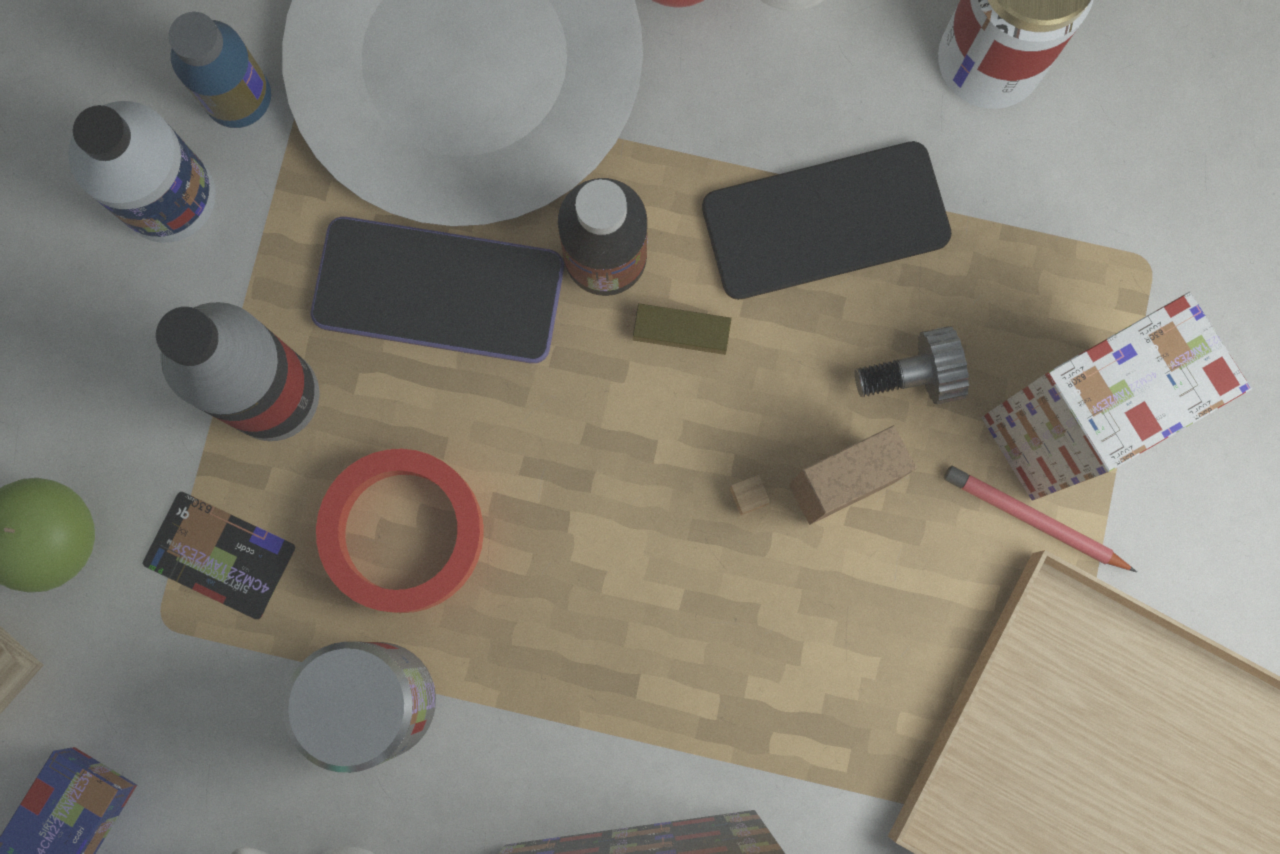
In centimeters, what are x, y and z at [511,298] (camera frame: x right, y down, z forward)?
(-8.5, -8.5, 100.6)

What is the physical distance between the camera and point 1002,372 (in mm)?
1007

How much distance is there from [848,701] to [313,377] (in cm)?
40.4

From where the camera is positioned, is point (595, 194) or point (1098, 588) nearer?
point (595, 194)

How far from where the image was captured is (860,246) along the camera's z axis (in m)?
1.011

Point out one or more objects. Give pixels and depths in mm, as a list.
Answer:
- phone (437, 289): 1007 mm
- bottle (603, 236): 915 mm

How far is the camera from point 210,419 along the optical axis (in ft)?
3.291

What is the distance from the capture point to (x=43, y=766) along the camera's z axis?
0.934 metres

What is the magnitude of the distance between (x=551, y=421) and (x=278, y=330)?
19.2 cm

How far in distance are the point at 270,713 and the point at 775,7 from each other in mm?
578

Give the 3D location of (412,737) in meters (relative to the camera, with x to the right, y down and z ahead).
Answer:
(-0.136, 0.185, 0.910)

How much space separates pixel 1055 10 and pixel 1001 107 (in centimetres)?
13.4

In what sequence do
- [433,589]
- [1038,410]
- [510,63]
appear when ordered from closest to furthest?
[1038,410], [433,589], [510,63]

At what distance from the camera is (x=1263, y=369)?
100.8 cm

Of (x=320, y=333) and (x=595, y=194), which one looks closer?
(x=595, y=194)

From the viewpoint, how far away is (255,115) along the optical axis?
102.4 cm

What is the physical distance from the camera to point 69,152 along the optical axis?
3.058 ft

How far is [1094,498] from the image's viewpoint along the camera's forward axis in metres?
0.995
